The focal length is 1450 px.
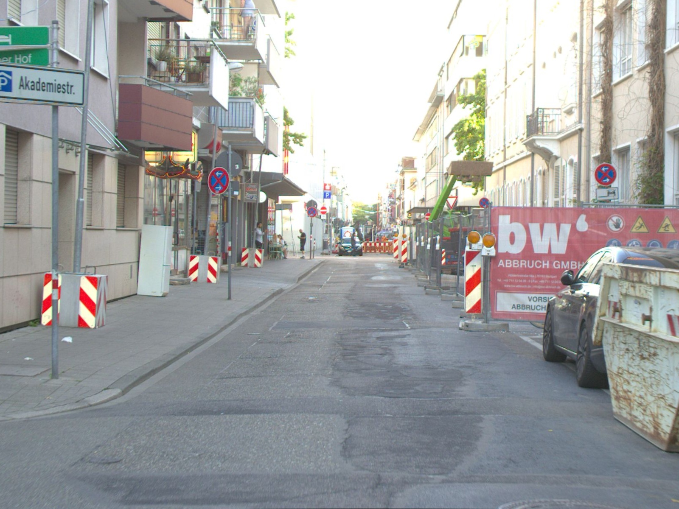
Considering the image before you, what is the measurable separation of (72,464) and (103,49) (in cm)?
1323

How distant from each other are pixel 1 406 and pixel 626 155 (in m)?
29.9

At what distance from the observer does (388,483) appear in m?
8.60

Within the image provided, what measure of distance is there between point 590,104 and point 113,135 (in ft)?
77.6

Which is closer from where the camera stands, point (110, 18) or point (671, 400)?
point (671, 400)

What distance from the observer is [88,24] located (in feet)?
78.6

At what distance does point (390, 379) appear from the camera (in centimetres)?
1503

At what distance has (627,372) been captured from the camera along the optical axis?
462 inches

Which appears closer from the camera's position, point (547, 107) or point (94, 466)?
point (94, 466)

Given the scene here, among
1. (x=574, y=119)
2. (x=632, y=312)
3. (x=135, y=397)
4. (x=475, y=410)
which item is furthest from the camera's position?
(x=574, y=119)

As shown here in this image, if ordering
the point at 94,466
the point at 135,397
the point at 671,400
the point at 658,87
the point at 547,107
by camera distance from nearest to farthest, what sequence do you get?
1. the point at 94,466
2. the point at 671,400
3. the point at 135,397
4. the point at 658,87
5. the point at 547,107

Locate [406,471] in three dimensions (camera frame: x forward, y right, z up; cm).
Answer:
(903, 42, -134)

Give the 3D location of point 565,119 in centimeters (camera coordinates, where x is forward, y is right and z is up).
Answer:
(5200, 811, 480)

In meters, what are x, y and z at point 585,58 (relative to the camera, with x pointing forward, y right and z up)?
(47.98, 8.15, 6.45)

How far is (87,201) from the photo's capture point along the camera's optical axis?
79.0ft

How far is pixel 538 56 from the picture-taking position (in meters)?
61.6

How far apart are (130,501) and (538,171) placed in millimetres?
54355

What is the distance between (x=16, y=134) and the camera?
1923 centimetres

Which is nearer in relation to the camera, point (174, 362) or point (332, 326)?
point (174, 362)

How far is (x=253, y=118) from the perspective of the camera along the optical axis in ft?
150

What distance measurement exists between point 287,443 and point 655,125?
27.4m

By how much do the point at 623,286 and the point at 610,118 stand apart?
32.1 meters

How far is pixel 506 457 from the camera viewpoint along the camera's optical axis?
31.7 feet
